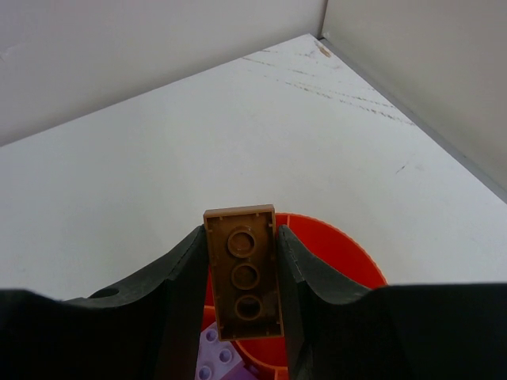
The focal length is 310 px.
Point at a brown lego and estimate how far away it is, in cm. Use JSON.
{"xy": [242, 247], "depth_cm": 14.5}
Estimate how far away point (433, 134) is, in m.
0.408
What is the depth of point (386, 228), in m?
0.327
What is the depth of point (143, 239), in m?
0.332
